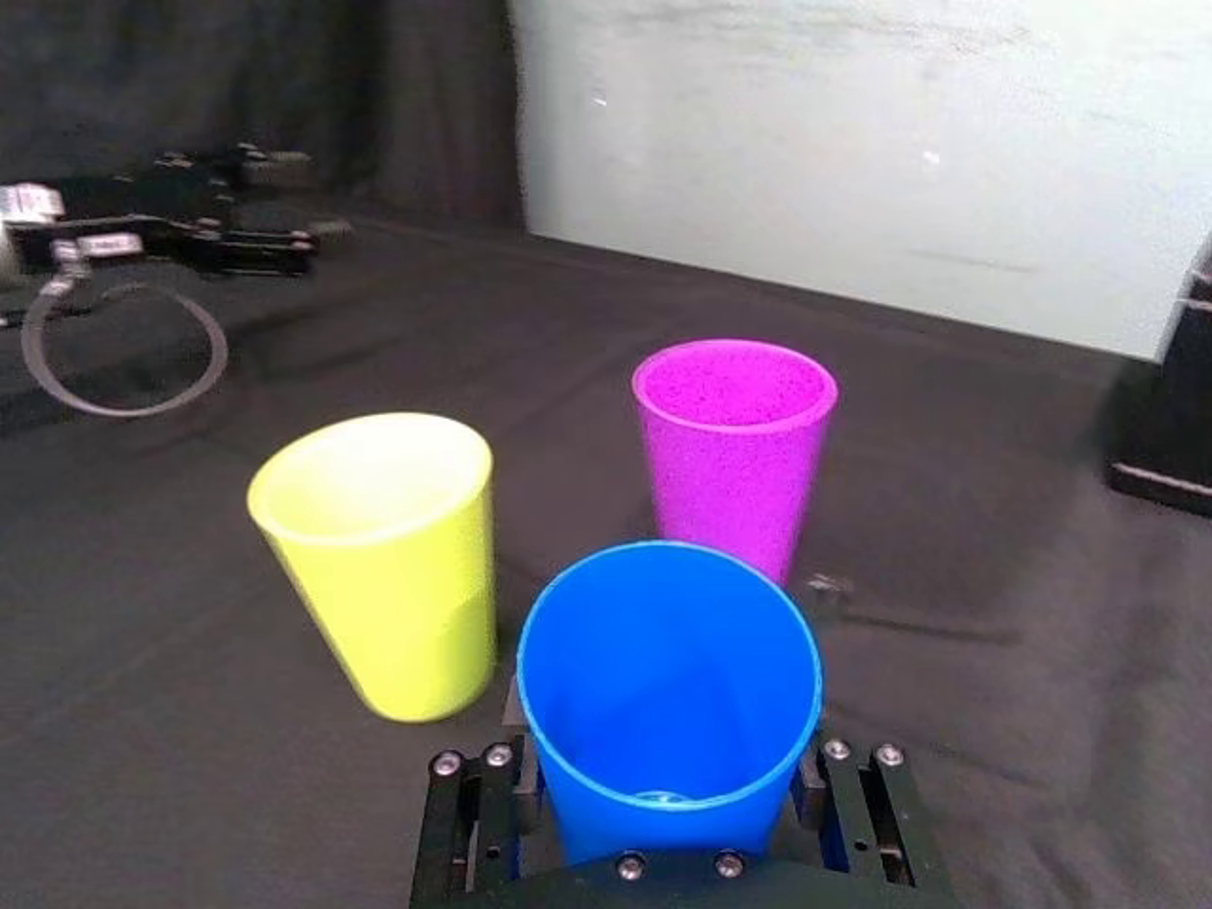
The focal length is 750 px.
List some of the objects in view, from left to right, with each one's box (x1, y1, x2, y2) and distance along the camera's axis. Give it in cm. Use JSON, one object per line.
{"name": "yellow plastic cup", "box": [248, 413, 496, 722], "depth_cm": 23.7}
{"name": "purple plastic cup", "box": [633, 339, 839, 583], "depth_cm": 21.7}

